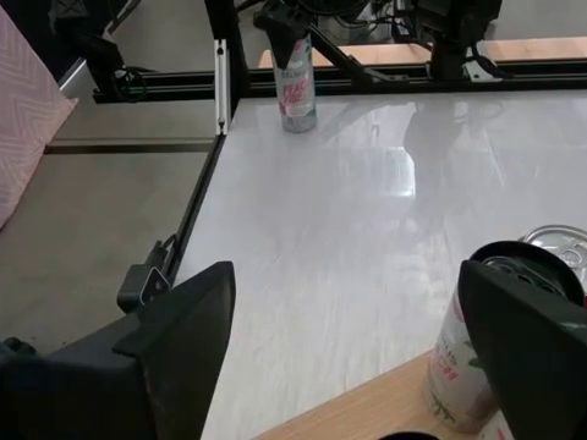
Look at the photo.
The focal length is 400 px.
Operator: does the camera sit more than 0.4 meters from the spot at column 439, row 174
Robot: Yep
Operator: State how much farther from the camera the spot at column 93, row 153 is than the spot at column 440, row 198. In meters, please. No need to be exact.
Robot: 1.7
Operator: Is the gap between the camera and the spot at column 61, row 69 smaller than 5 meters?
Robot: Yep
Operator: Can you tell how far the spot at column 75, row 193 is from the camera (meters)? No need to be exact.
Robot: 1.9
